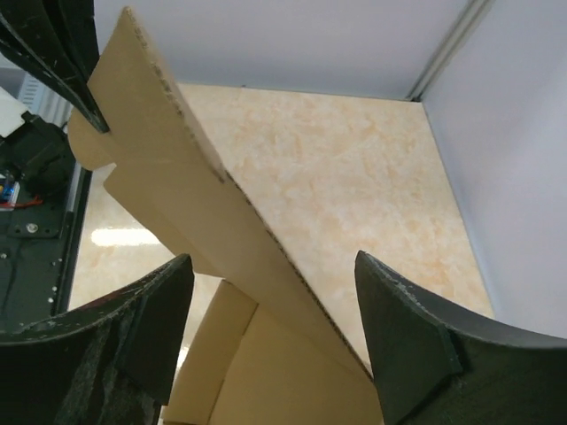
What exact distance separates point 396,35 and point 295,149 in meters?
0.328

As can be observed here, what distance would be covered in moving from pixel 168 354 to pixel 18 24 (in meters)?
0.178

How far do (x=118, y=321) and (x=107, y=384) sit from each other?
1.3 cm

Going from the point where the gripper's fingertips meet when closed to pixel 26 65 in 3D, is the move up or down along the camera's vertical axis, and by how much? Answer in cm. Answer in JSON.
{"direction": "up", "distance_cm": 11.8}

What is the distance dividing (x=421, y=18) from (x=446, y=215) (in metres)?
0.405

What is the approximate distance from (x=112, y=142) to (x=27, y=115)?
0.964 ft

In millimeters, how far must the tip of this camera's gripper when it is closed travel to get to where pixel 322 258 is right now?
468

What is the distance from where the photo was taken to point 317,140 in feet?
2.378

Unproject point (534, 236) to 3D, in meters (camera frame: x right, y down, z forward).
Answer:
(0.410, 0.035, 0.560)

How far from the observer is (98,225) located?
55.9cm

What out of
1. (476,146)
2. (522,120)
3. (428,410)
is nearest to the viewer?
(428,410)

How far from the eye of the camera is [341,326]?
0.562 metres

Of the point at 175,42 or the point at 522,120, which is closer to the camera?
the point at 522,120

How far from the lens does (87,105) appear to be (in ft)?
0.750

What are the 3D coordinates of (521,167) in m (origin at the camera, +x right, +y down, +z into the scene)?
(0.406, -0.081, 0.586)

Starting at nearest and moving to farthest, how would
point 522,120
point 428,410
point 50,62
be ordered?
point 428,410
point 50,62
point 522,120

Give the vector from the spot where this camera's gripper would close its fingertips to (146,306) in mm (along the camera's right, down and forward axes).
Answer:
(-34, 5, -53)

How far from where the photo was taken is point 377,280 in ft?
0.390

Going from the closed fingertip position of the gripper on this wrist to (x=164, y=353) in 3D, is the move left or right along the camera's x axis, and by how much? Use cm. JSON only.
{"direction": "left", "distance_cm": 3.5}

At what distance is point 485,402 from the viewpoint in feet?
0.198

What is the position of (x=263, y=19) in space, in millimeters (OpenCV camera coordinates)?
(-39, -383, 675)

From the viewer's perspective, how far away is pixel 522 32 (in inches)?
23.09

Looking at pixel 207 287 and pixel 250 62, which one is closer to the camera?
pixel 207 287

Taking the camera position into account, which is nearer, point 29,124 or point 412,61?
point 29,124

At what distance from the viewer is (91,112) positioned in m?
0.234

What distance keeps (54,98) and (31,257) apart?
31.7 centimetres

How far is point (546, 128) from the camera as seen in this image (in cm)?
54.2
